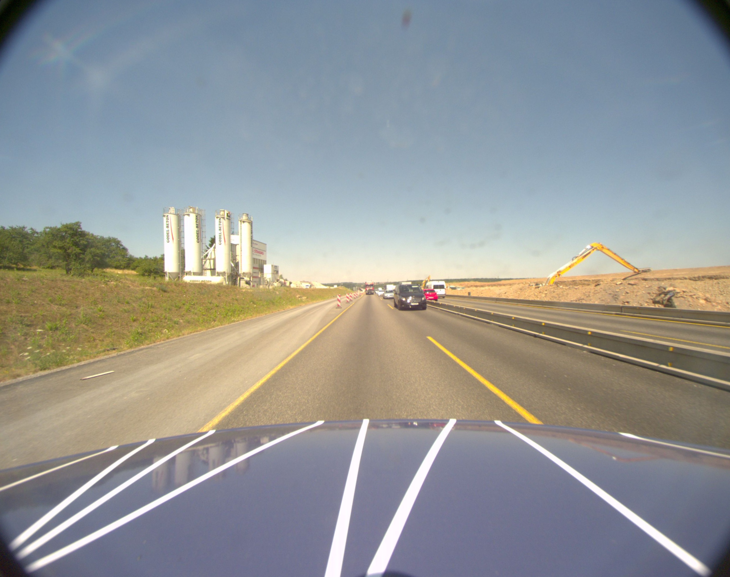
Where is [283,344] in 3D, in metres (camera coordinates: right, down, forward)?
(-2.70, 1.71, 8.35)

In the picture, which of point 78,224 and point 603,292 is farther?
point 78,224

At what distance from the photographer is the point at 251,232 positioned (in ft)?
193

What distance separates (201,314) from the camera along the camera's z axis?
16275 mm

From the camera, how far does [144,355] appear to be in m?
7.48

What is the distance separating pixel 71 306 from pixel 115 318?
1.41 m

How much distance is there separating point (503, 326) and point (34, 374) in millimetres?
13292

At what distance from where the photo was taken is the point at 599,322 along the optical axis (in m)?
10.8

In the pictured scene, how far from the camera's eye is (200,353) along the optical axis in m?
7.39

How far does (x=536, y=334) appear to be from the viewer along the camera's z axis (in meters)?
7.42

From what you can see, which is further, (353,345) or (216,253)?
(216,253)

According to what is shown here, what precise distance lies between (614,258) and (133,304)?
57350mm

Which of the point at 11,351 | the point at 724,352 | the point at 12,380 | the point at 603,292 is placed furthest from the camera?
the point at 603,292

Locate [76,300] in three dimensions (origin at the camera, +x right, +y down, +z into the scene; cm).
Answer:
(-1250, 40, 1104)

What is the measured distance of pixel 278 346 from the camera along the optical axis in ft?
25.8

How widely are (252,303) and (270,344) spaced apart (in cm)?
1806

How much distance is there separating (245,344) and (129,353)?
3.44 m

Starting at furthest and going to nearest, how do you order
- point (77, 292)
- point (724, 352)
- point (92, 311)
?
1. point (77, 292)
2. point (92, 311)
3. point (724, 352)

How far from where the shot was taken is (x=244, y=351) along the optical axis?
7364 mm

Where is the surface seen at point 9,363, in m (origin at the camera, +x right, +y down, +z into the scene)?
(-9.78, 1.98, 7.02)

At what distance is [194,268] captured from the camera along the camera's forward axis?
52389 millimetres

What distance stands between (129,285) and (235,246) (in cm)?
5975

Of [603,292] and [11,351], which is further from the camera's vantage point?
[603,292]
